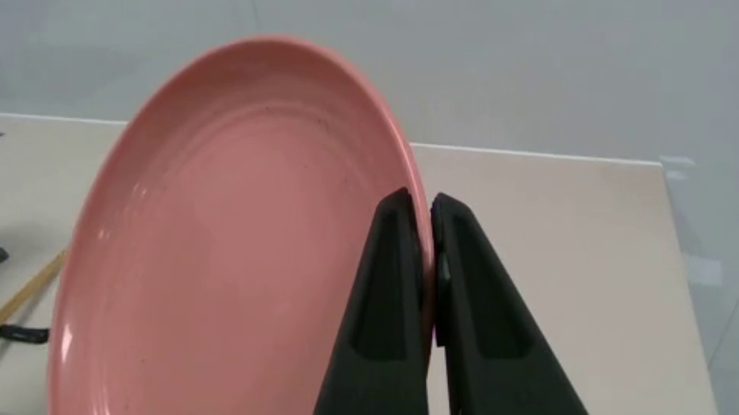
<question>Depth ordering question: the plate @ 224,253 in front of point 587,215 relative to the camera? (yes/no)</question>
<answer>Yes</answer>
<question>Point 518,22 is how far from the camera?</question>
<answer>About 66.8 cm from the camera.</answer>
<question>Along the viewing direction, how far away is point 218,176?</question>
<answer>It's about 17.5 cm away.</answer>
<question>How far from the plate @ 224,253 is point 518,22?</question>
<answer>Straight line: 61.4 cm.</answer>
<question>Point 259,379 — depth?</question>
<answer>It's roughly 15.3 cm from the lens.</answer>
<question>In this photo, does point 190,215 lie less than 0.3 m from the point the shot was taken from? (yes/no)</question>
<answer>Yes</answer>
